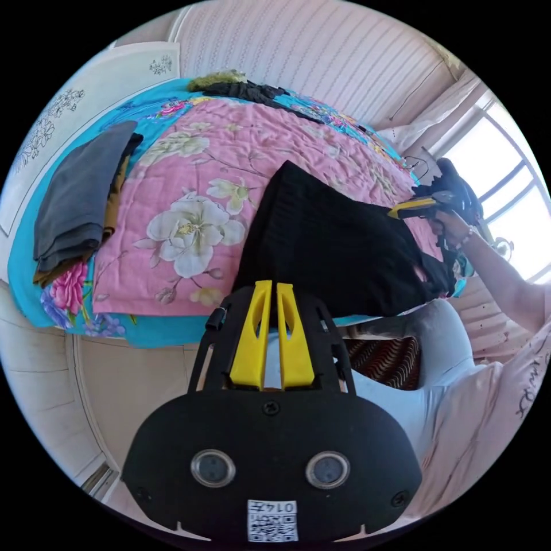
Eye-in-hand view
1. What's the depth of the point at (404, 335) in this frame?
about 63.8 cm
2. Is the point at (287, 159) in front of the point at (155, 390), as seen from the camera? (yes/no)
yes
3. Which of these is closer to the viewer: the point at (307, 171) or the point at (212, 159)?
the point at (212, 159)
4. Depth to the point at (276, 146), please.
about 37.6 cm
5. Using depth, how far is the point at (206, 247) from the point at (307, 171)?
about 32.8 cm
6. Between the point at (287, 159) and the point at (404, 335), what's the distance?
about 89.7 cm
